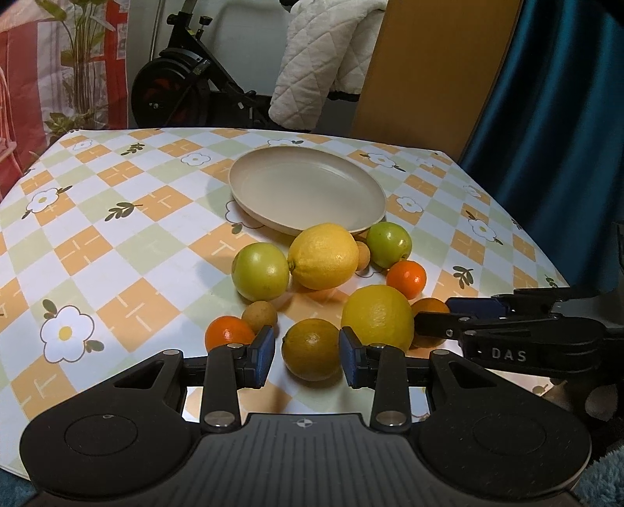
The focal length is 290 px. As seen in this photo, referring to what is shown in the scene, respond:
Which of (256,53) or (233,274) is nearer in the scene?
(233,274)

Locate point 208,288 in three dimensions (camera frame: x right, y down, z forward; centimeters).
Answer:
(-8.4, 2.1, 24.5)

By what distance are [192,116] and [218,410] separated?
1.35 m

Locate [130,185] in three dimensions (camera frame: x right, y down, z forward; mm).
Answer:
(-229, -103, 323)

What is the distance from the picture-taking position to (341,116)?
1.17 meters

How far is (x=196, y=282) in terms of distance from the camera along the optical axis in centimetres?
24.6

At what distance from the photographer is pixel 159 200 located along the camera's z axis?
1.030 ft

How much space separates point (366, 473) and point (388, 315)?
0.16 m

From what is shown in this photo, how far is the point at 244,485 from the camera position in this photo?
1.60 inches

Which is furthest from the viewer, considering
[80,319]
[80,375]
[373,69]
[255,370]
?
[373,69]

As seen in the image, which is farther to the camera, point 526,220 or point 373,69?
point 373,69

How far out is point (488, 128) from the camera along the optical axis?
579 mm

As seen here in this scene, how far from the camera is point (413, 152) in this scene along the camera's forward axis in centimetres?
59.4

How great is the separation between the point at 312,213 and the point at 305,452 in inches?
12.07

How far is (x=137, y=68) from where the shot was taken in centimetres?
108.5

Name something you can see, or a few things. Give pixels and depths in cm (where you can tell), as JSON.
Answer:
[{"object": "blue curtain", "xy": [553, 116]}, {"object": "white quilted cover", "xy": [323, 58], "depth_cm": 69.6}, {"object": "empty beige plate", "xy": [304, 187], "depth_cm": 37.7}, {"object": "exercise bike", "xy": [183, 85], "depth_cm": 99.8}, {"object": "checked flower-print cloth", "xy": [116, 242], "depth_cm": 25.6}, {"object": "dull orange citrus", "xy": [311, 349], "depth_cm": 18.4}]

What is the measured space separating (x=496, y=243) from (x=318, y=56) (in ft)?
2.29

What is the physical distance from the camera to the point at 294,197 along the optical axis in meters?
0.35
